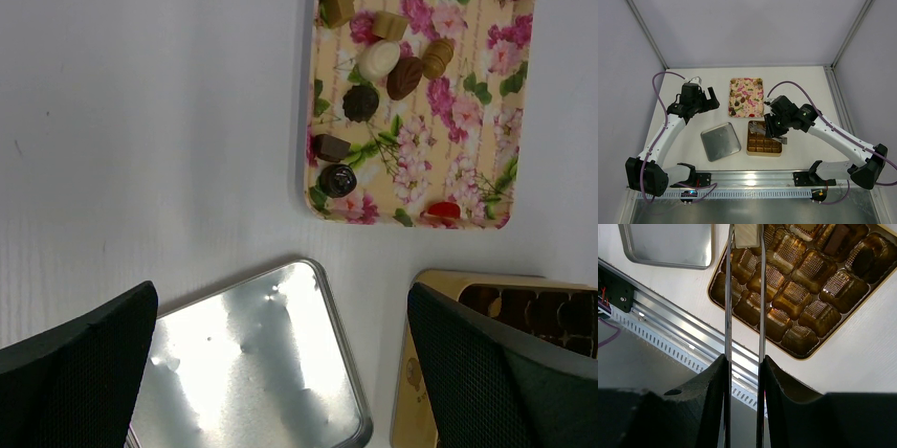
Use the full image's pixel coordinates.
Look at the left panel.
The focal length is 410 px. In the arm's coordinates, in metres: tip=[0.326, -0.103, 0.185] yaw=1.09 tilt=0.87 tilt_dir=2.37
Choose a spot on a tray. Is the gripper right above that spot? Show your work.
Tray: at (479, 107)
Where the gripper would land: (209, 256)
Gap right in the picture ≈ 0.246 m
Gap up in the picture ≈ 0.133 m
Picture right, in the arm's axes = (cos(yaw), sin(yaw)) = (cos(1.09), sin(1.09)) = (0.462, 0.887)
Picture up, in the arm's axes = (-sin(yaw), cos(yaw)) = (-0.887, 0.462)
Move = gap right * picture right + gap up * picture up = 0.246 * (0.462, 0.887) + 0.133 * (-0.887, 0.462) = (-0.004, 0.280) m
Target = tip + move = (0.326, -0.103) + (-0.004, 0.280) = (0.322, 0.177) m
Distance to move = sqrt((-0.004)^2 + 0.280^2) = 0.280 m
Lined up (within 0.02 m)? 0.280 >= 0.02, so no
